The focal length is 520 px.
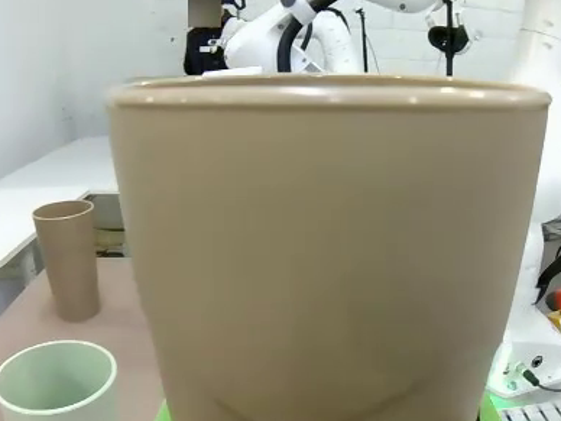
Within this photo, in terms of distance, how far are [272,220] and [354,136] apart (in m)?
0.015

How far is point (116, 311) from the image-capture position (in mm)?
737

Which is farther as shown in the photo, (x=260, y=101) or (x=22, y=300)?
(x=22, y=300)

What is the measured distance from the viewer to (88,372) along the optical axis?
1.180 ft

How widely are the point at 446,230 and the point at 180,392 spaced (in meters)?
0.054

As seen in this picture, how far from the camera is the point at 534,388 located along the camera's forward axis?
0.729 m

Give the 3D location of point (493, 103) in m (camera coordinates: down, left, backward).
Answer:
(-0.014, -0.028, -0.065)

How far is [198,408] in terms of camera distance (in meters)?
0.086

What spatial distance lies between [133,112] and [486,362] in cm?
7.3

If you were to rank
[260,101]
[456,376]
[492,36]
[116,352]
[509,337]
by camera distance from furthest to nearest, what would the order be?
[492,36]
[509,337]
[116,352]
[456,376]
[260,101]

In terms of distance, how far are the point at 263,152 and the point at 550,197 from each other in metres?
0.644

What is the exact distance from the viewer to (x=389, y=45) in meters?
3.178

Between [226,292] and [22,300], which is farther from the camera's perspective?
[22,300]

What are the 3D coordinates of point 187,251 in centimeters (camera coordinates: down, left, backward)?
(0.6, 1.3, -7.3)

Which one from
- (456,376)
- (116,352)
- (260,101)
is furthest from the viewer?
(116,352)

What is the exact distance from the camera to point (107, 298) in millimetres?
777

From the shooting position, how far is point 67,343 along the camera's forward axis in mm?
360

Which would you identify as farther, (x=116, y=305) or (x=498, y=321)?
(x=116, y=305)

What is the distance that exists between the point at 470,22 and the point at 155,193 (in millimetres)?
3586

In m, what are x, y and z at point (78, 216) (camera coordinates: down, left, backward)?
(0.006, 0.269, -0.665)

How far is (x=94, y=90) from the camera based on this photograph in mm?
3268

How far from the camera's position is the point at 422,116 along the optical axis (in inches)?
2.43

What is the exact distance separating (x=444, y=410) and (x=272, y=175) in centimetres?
5.2
